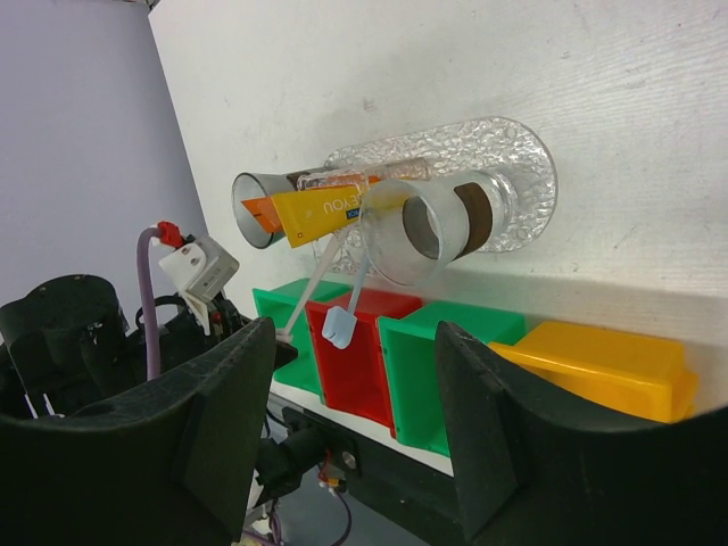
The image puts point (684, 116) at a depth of 27.6 cm.
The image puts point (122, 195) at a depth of 80.3 cm.
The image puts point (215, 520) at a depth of 8.8 cm.
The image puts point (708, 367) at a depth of 30.8 cm.
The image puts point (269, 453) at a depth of 67.7 cm.
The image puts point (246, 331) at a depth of 12.7 cm.
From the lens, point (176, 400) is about 7.7 cm away.
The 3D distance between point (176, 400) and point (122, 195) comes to 84.4 cm.
